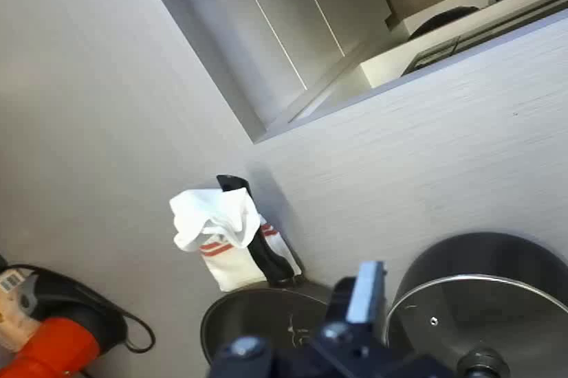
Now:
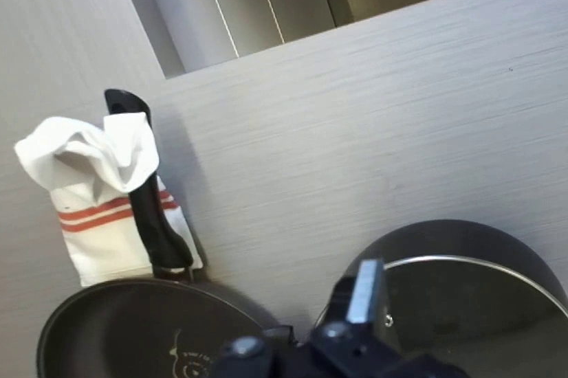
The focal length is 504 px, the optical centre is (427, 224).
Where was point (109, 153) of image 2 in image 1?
[228, 226]
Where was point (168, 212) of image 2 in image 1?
[270, 239]
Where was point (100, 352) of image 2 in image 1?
[240, 332]
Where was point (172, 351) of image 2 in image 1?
[289, 329]
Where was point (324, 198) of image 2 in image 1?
[382, 219]
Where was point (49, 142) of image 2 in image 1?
[192, 230]
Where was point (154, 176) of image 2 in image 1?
[258, 228]
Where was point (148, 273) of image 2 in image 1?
[264, 281]
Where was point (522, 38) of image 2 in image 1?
[522, 89]
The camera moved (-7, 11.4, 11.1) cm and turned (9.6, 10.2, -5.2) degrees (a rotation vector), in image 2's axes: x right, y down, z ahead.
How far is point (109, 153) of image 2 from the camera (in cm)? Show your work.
In image 1: (228, 226)
Lens distortion: small
Without the rotation = (228, 226) rotated by (-9.6, -10.2, 5.2) degrees = (108, 291)
Disparity in y = 291 − 153 = 138 px
Pixels from centre = 291 − 224 = 67 px
Depth = (focal length × move down − pixels from centre × move ahead) / disparity = (504 × 11.4 − 67 × 11.1) / 138 = (5745.6 − 743.7) / 138 = 5001.9 / 138 = 36.2 cm
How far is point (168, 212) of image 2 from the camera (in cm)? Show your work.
In image 1: (270, 239)
Lens distortion: small
Without the rotation = (270, 239) rotated by (-9.6, -10.2, 5.2) degrees = (156, 309)
Disparity in y = 309 − 212 = 97 px
Pixels from centre = 309 − 224 = 85 px
Depth = (focal length × move down − pixels from centre × move ahead) / disparity = (504 × 11.4 − 85 × 11.1) / 97 = (5745.6 − 943.5) / 97 = 4802.1 / 97 = 49.5 cm
